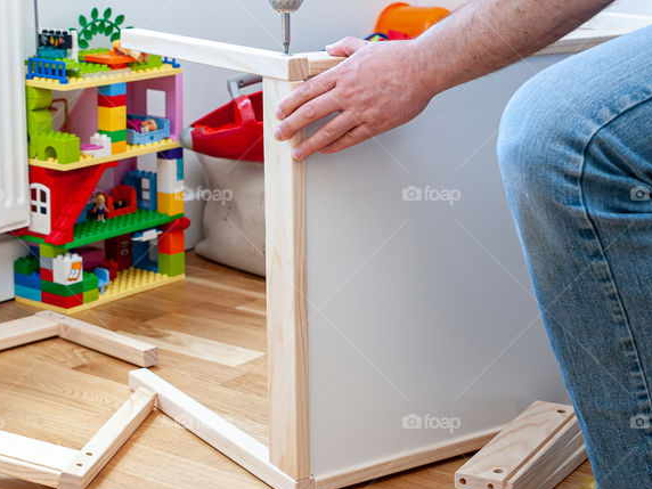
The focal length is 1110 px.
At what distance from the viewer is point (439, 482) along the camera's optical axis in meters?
1.29

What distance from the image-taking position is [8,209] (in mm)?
1893

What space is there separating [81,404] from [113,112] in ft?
1.99

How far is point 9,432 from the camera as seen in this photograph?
1.41 metres

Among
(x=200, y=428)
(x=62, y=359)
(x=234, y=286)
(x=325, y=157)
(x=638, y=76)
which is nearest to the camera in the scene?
(x=638, y=76)

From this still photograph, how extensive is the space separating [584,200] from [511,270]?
0.52 metres

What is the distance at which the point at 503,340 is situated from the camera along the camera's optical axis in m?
1.37

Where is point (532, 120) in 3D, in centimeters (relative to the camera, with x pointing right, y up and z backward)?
(17, 10, -89)

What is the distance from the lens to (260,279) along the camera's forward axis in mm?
2117

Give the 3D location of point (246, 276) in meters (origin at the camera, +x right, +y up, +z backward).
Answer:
(-0.15, -0.06, -2.14)

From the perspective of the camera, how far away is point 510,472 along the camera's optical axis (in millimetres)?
1184

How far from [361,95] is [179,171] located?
3.43 feet

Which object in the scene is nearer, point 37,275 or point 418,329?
point 418,329

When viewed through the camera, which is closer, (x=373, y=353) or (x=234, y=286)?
(x=373, y=353)

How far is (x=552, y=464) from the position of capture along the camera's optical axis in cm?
126

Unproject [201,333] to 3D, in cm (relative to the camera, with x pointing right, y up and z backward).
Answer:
(-20, -14, -181)

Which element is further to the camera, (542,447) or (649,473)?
(542,447)

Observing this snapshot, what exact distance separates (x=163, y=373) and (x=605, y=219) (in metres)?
0.93

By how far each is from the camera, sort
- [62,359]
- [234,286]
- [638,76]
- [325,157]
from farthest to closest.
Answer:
[234,286] → [62,359] → [325,157] → [638,76]

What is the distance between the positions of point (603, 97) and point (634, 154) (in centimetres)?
5

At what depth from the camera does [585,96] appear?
86 centimetres

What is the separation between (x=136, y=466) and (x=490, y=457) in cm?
42

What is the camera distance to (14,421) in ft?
4.85
